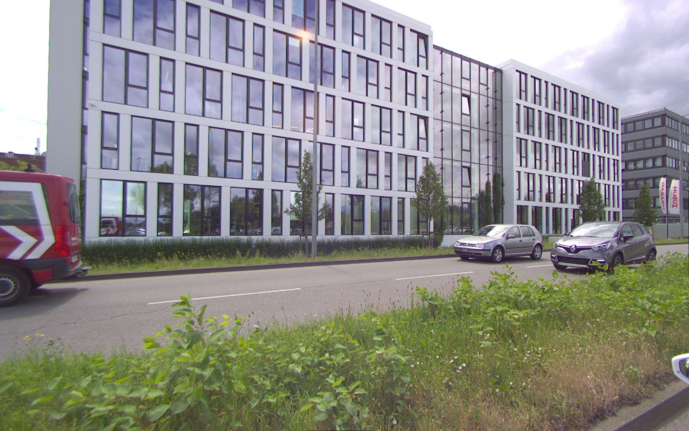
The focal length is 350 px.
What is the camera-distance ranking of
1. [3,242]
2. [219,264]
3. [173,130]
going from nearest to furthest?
[3,242] → [219,264] → [173,130]

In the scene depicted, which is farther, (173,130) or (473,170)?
(473,170)

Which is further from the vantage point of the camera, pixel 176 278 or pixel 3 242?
pixel 176 278

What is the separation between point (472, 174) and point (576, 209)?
433 inches

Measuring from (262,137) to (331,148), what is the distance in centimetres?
523

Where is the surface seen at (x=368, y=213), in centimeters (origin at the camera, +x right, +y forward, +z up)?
(167, 2780, 35)

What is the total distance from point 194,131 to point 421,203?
51.0ft

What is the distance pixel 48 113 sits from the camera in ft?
73.6

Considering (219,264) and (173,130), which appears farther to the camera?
(173,130)

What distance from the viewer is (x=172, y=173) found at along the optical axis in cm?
2063

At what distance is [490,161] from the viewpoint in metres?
39.6

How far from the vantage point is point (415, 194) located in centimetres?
2486

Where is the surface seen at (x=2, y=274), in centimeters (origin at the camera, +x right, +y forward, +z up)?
(-599, 614, -94)

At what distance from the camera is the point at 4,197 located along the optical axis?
6.15m

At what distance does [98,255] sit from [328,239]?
720 inches

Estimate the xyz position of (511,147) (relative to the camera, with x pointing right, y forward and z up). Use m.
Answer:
(17.48, 37.59, 7.27)

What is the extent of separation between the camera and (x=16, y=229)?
6230mm

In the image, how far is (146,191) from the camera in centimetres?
1994

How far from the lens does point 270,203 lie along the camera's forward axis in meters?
23.7

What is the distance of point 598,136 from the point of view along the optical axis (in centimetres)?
4763

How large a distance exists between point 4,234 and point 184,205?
15.2 metres

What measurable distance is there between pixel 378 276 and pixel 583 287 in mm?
4814

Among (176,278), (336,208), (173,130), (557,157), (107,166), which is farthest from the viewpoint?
(557,157)
